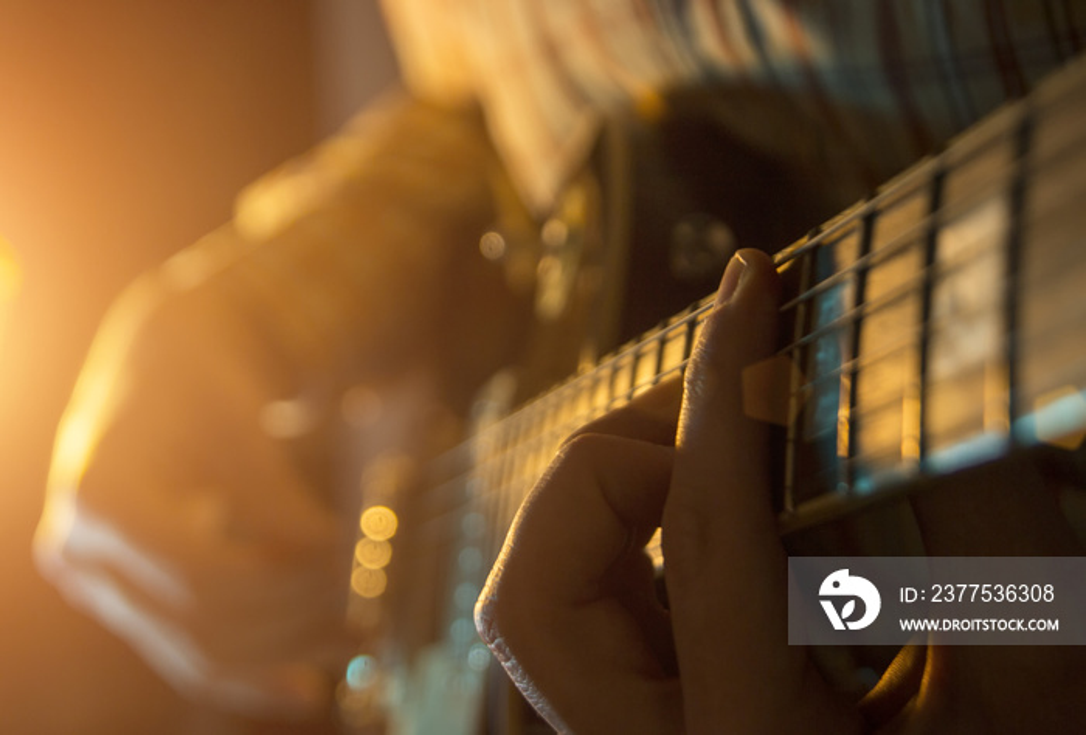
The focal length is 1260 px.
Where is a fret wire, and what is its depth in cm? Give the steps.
Position in the image: (1016, 267)
Opposite edges: (1010, 441), (1023, 103)
Size in pixels = √((1023 − 1010)² + (441 − 103)²) = 338 px
Real size ≈ 4.4 cm
Depth = focal length × real size ÷ size in pixels = 1260 × 4.4 ÷ 338 = 16.4 cm
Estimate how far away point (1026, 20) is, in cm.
22.1
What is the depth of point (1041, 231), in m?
0.16
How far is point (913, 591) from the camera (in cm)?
18.5
